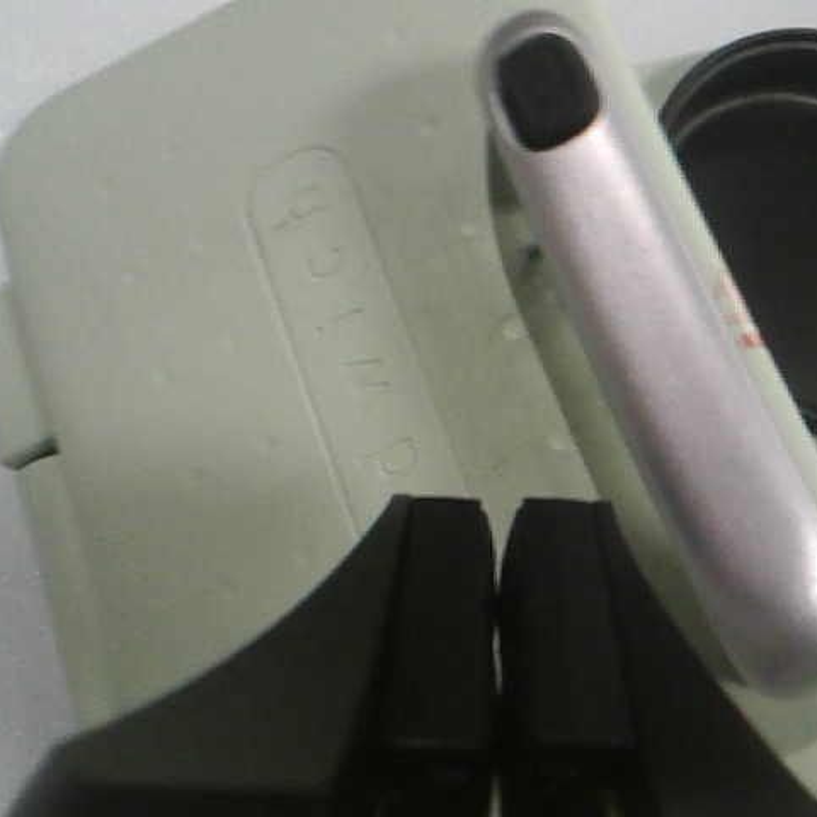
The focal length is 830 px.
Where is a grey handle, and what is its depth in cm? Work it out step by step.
Pixel: (579, 140)
Endpoints: (599, 379), (724, 325)
Size in the image = sqrt((724 - 599)**2 + (379 - 325)**2) = 136 px
Real size ~ 2.0 cm
Distance = focal length * real size / size in the image = 830 * 2.0 / 136 = 12.2 cm
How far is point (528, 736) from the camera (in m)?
0.071
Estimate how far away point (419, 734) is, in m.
0.072
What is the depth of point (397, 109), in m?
0.171
